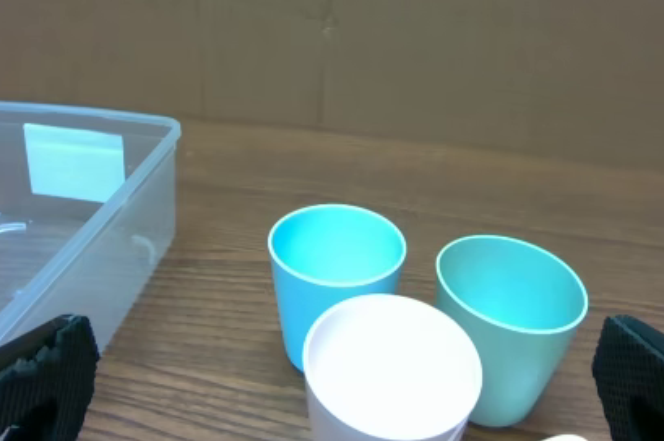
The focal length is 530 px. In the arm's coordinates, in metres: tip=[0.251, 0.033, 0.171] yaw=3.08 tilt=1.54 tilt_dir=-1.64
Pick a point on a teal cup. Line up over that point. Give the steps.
Teal cup: at (510, 291)
Going straight down, the gripper lands: below the image
Error right in the image ≈ 0.110 m
Error up in the image ≈ 0.176 m
Image right, in the arm's axes = (cos(yaw), sin(yaw)) = (cos(3.08), sin(3.08)) = (-0.998, 0.062)
Image up, in the arm's axes = (-sin(yaw), cos(yaw)) = (-0.062, -0.998)
Move = error right × image right + error up × image up = 0.110 × (-0.998, 0.062) + 0.176 × (-0.062, -0.998) = (-0.121, -0.169) m
New position = tip + move = (0.251, 0.033) + (-0.121, -0.169) = (0.130, -0.136) m
Distance to move = √((-0.121)² + (-0.169)²) = 0.208 m
Lined up already (within 0.02 m)? 0.208 ≥ 0.02, so no
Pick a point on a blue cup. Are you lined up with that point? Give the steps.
Blue cup: at (336, 245)
Going straight down, the gripper lands: below the image
Error right in the image ≈ 0.005 m
Error up in the image ≈ 0.205 m
Image right, in the arm's axes = (cos(yaw), sin(yaw)) = (cos(3.08), sin(3.08)) = (-0.998, 0.062)
Image up, in the arm's axes = (-sin(yaw), cos(yaw)) = (-0.062, -0.998)
Move = error right × image right + error up × image up = 0.005 × (-0.998, 0.062) + 0.205 × (-0.062, -0.998) = (-0.018, -0.204) m
New position = tip + move = (0.251, 0.033) + (-0.018, -0.204) = (0.233, -0.171) m
Distance to move = √((-0.018)² + (-0.204)²) = 0.205 m
Lined up (within 0.02 m)? 0.205 ≥ 0.02, so no
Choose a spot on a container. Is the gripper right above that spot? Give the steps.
Container: at (2, 206)
Going straight down, the gripper lands: below the image
Error right in the image ≈ -0.271 m
Error up in the image ≈ 0.300 m
Image right, in the arm's axes = (cos(yaw), sin(yaw)) = (cos(3.08), sin(3.08)) = (-0.998, 0.062)
Image up, in the arm's axes = (-sin(yaw), cos(yaw)) = (-0.062, -0.998)
Move = error right × image right + error up × image up = -0.271 × (-0.998, 0.062) + 0.300 × (-0.062, -0.998) = (0.252, -0.316) m
New position = tip + move = (0.251, 0.033) + (0.252, -0.316) = (0.503, -0.283) m
Distance to move = √(0.252² + (-0.316)²) = 0.404 m
Lined up (within 0.02 m)? 0.404 ≥ 0.02, so no
